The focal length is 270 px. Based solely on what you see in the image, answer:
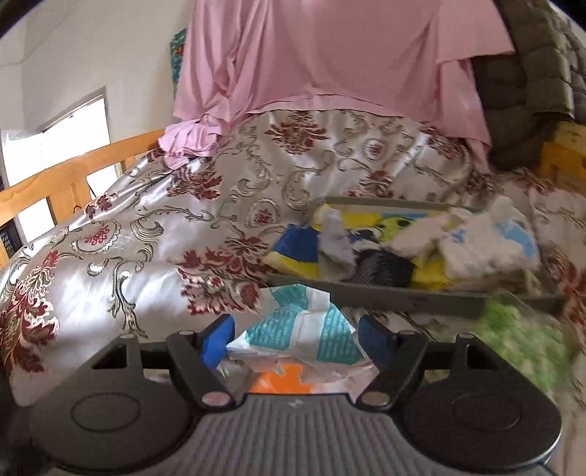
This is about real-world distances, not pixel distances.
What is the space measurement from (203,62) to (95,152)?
68.1 cm

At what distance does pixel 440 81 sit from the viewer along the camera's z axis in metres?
0.587

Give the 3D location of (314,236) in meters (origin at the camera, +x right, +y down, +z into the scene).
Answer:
(0.027, -0.029, 0.427)

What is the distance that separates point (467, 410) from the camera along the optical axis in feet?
0.149

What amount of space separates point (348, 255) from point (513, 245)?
0.197 metres

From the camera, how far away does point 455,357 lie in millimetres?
69

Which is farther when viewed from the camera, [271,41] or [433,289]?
[271,41]

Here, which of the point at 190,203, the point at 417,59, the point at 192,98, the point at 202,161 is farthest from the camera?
the point at 192,98

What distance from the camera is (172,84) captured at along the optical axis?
1.000 meters

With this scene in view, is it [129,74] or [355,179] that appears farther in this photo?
[129,74]

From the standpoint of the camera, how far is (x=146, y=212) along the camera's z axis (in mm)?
401

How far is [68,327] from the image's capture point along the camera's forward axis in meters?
0.198

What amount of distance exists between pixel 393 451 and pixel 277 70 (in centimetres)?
107.7

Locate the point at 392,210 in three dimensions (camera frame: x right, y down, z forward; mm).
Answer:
(175, -82, 476)

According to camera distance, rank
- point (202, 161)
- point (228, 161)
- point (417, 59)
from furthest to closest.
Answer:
point (417, 59) → point (202, 161) → point (228, 161)

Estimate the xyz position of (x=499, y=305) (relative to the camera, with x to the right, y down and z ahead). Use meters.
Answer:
(0.186, 0.046, 0.195)

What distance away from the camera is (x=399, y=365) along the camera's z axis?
69 millimetres

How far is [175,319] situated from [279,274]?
13.2 cm

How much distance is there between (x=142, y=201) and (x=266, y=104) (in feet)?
1.754

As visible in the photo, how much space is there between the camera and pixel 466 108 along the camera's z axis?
1.779 feet

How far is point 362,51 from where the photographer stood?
75.7cm

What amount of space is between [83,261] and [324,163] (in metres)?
0.487

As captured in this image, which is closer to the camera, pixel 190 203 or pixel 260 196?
pixel 190 203
